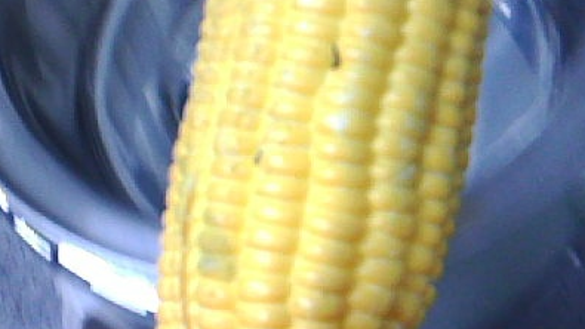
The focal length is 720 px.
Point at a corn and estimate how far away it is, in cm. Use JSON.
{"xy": [316, 174], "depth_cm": 9.6}
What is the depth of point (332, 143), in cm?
9.5
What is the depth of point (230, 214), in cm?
10.0
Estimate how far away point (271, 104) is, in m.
0.10
